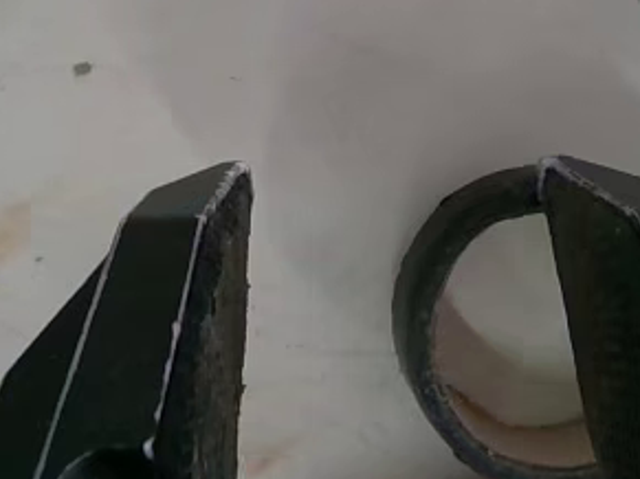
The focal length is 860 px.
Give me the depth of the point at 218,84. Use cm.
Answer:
It's roughly 10.3 cm from the lens.
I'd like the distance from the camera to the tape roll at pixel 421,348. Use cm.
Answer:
Roughly 11.1 cm from the viewpoint.
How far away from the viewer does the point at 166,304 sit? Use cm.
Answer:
Roughly 7.9 cm.
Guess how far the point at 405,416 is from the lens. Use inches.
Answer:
Roughly 4.4 in.
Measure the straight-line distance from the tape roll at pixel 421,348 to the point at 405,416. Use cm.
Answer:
Estimated: 0.9 cm.
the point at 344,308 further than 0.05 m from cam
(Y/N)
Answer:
Y
